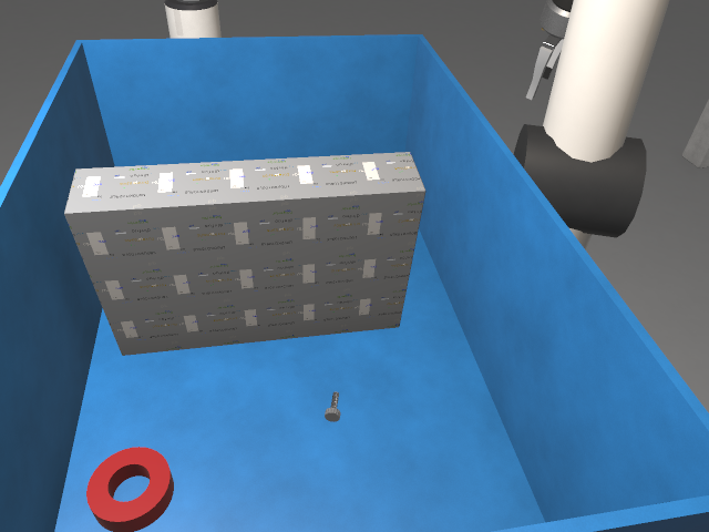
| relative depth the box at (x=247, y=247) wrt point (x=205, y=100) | -20.2cm |
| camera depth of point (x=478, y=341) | 58.1cm |
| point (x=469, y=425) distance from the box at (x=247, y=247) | 26.2cm |
